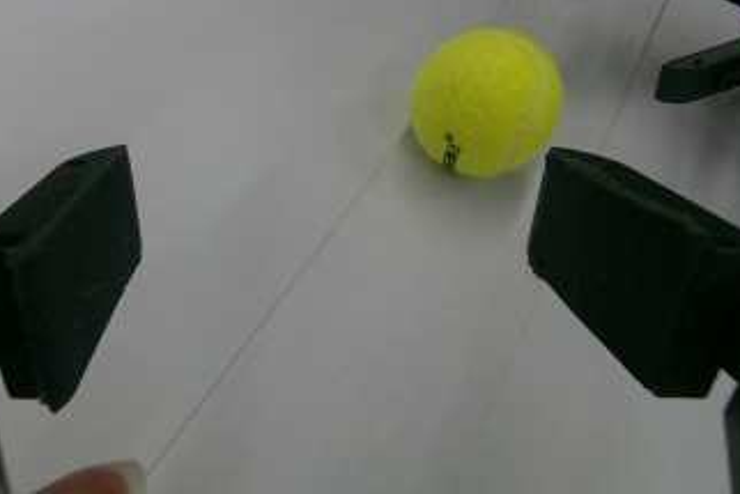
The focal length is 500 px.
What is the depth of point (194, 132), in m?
0.24
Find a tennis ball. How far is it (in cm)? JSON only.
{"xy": [488, 93], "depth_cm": 20.2}
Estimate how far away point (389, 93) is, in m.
0.27
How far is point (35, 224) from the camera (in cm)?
7.1
